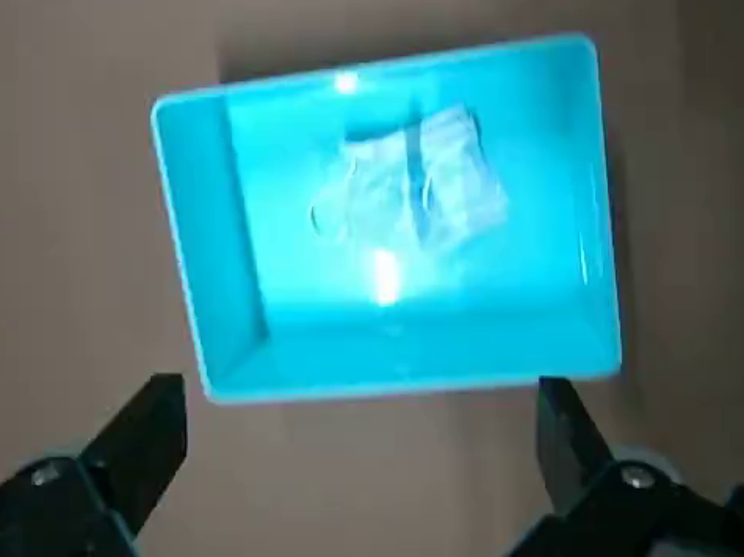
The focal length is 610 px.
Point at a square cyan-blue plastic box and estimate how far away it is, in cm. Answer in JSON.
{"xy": [207, 274], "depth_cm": 48.9}
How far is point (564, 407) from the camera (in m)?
0.122
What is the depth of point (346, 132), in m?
0.523
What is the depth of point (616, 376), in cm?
52.9
